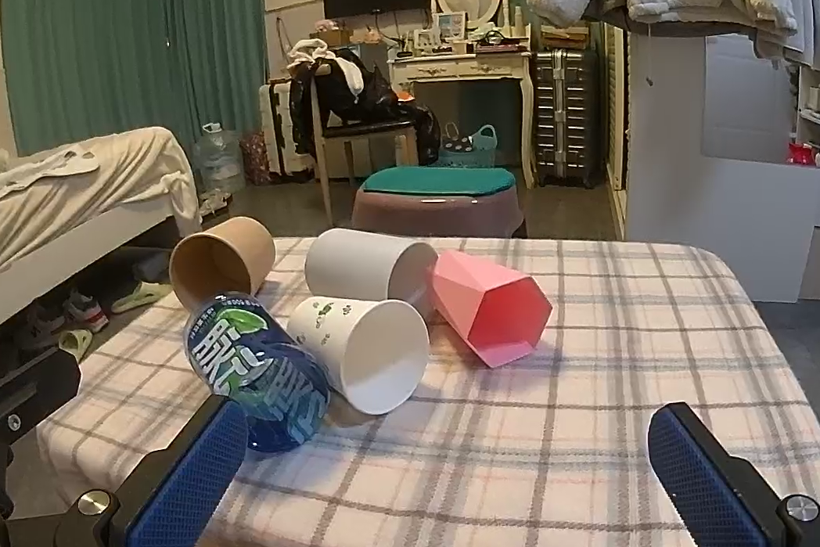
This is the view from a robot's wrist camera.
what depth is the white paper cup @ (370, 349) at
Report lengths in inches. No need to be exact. It's about 11 inches away.
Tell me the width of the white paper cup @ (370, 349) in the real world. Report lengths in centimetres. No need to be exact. Best guess: 7 centimetres.
